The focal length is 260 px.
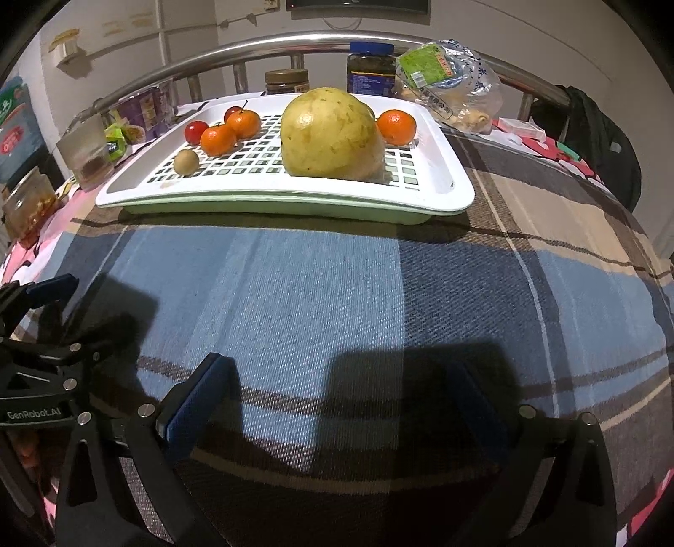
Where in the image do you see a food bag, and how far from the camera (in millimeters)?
(450,84), 267 millimeters

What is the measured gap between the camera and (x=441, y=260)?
14.9cm

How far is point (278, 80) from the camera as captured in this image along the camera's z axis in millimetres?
306

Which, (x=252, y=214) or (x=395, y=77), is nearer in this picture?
(x=252, y=214)

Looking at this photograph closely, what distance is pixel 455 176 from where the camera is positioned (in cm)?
14.9

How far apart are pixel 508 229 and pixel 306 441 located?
0.200 meters

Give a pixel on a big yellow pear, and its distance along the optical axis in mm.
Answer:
(330, 132), 124 mm

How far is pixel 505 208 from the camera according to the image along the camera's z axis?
18.6 centimetres

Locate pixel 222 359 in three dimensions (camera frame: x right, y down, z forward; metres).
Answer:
(-0.049, 0.034, 0.102)

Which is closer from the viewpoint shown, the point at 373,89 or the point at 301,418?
the point at 301,418

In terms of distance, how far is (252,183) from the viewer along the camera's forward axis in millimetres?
135

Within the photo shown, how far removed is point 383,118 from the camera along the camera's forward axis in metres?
0.205

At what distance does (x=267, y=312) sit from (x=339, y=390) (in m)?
0.054

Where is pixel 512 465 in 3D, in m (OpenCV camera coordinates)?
(0.045, 0.046, 0.041)

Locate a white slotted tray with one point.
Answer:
(446,185)

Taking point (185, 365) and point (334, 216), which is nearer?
point (185, 365)

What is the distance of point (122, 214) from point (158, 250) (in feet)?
0.333

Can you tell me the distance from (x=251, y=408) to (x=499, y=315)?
13.7cm

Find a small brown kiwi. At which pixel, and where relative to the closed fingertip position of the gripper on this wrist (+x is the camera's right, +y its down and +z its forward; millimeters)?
[186, 161], offset (-132, -142, 54)

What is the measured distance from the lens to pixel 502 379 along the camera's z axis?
103mm

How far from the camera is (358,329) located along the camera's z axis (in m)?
0.123
